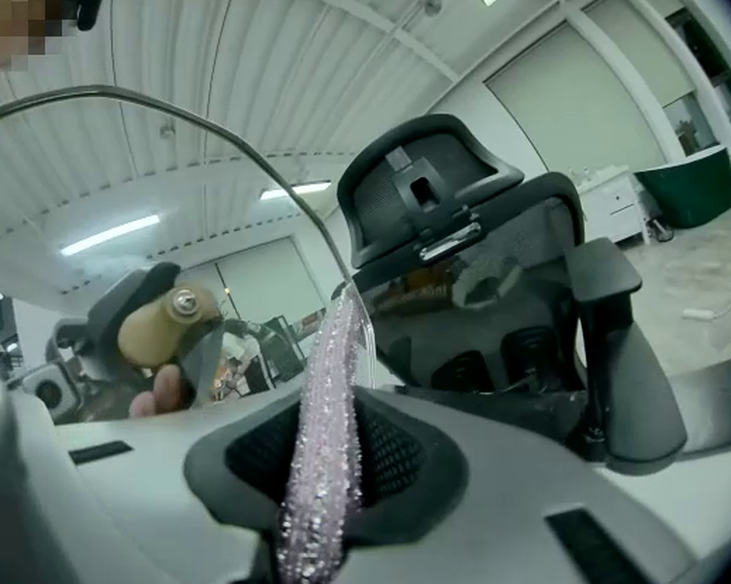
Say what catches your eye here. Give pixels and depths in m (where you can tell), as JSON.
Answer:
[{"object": "pink glittery scrub cloth", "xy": [324, 442], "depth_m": 0.067}, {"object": "knob", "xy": [159, 325]}]

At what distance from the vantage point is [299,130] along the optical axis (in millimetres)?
2052

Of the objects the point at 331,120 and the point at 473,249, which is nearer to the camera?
the point at 473,249

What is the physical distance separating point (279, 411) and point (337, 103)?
2.865 metres

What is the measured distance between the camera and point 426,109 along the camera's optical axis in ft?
7.933

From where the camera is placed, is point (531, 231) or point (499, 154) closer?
point (531, 231)

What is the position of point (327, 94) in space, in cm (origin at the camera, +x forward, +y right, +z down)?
(172.3, -33.5, -208.8)

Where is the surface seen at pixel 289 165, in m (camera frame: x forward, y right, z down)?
(2.427, -0.969, -1.685)

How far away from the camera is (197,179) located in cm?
168.6

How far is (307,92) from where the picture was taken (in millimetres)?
1570

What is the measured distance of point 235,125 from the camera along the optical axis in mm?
1504

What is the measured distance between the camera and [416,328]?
0.417m

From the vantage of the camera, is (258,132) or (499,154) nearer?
(258,132)

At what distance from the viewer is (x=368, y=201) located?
380 mm

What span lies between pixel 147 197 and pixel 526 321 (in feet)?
9.372

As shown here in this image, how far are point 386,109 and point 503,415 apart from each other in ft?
11.120

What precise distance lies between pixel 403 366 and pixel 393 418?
1.359ft

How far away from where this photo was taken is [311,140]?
2.344 meters
